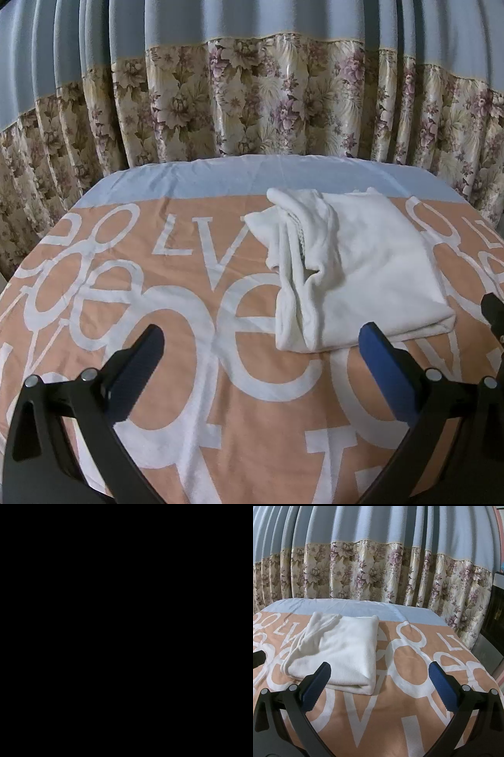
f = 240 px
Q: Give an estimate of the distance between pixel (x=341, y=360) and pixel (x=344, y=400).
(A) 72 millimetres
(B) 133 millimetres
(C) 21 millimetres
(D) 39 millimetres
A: D
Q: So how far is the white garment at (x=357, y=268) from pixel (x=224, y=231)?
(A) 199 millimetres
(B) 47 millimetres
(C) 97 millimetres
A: A
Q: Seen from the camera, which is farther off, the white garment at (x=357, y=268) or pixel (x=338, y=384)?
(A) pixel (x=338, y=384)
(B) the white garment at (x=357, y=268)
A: B
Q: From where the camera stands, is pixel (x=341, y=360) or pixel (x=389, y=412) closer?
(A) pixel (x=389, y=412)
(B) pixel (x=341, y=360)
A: A
